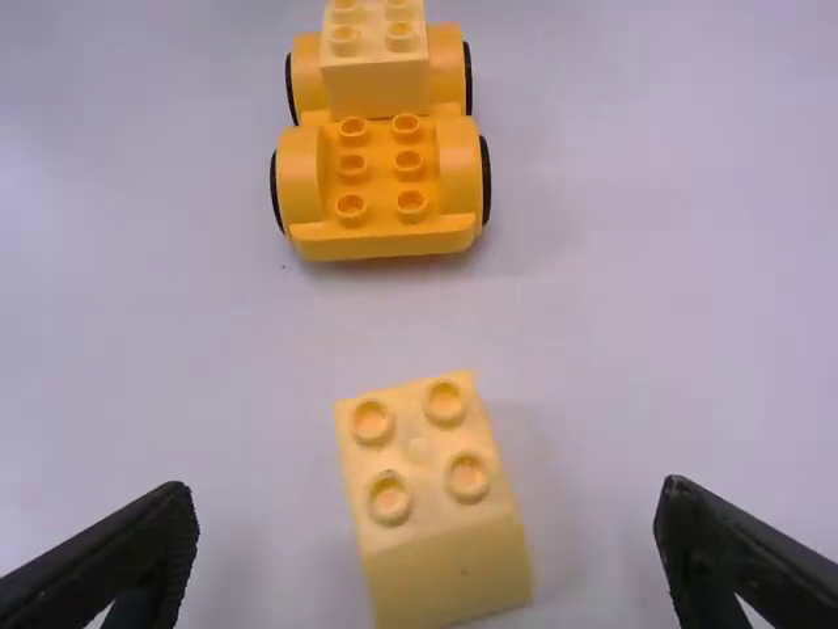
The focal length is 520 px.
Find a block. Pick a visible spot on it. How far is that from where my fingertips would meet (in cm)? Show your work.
Where the fingertips would meet: at (424, 509), depth ≈ 9.5 cm
Block: at (428, 492), depth ≈ 9.6 cm
Forward = object depth - fingertip depth = 9.6 - 9.5 = 0.1 cm
Right of the fingertips ≈ 0.1 cm
Down from the fingertips ≈ -0.3 cm
Distance = √(forward² + right² + down²) = √(0.1² + 0.1² + (-0.3)²) = 0.3 cm
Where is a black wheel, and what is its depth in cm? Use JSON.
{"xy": [275, 197], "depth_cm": 14.2}
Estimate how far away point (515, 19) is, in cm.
22.4
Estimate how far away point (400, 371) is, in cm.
13.8
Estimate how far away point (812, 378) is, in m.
0.13
